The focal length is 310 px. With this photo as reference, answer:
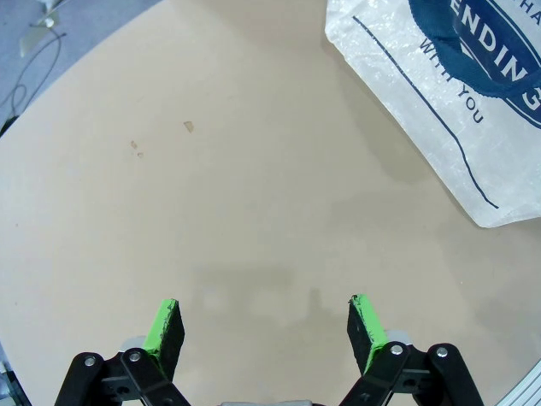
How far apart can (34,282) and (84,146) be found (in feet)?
0.546

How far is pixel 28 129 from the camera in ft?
1.024

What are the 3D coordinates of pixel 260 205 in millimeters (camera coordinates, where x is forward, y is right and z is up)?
(265, -9, -2)

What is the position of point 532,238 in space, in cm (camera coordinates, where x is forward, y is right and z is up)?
(23.0, 26.5, -3.1)

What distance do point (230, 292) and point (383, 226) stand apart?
0.469ft

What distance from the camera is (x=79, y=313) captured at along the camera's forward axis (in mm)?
262

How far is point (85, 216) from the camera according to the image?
0.917 feet

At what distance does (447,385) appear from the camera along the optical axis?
0.235ft

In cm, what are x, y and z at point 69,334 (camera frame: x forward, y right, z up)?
(25.8, -21.5, -13.6)

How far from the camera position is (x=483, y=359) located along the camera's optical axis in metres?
0.217

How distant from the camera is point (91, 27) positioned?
52.01 inches

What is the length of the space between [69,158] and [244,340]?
0.269 meters

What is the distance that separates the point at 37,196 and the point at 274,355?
31.7cm

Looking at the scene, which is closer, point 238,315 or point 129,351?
point 129,351

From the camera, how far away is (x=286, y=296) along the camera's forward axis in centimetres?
25.0

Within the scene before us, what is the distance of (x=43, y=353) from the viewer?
0.844 feet

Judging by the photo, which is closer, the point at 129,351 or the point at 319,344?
the point at 129,351

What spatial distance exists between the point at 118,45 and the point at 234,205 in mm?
257

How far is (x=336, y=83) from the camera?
0.912ft

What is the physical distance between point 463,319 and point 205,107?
1.034 feet

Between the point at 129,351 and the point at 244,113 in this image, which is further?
the point at 244,113
